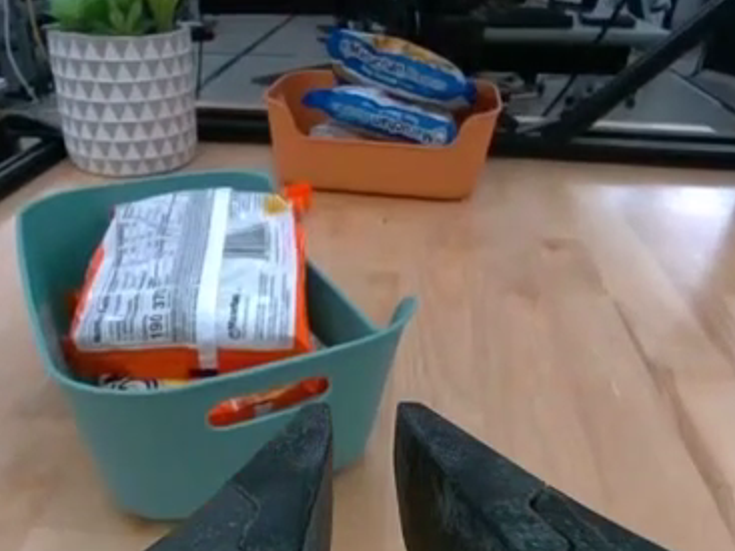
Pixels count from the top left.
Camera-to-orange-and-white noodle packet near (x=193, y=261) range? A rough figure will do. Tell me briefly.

I'd estimate 31 cm.

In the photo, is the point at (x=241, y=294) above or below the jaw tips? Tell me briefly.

The point at (x=241, y=294) appears above the jaw tips in the photo.

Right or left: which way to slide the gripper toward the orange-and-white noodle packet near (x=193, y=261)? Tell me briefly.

For the orange-and-white noodle packet near (x=193, y=261), it's left.

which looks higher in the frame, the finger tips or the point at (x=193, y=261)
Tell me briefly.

In the frame, the point at (x=193, y=261) appears higher than the finger tips.

